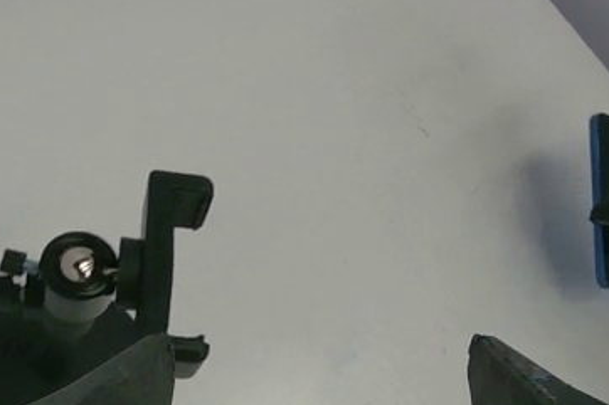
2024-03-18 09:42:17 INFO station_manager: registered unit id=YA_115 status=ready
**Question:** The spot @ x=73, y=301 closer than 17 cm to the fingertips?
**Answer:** Yes

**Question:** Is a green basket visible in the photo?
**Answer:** No, there is no green basket in view.

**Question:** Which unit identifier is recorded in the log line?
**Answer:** The recorded unit identifier is YA_115.

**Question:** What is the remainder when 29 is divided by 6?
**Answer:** The remainder is 5.

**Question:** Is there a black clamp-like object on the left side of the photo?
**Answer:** Yes, there is.

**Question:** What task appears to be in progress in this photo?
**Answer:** The gripper appears to be open above a pale surface, but the specific task is not clear from this photo alone.

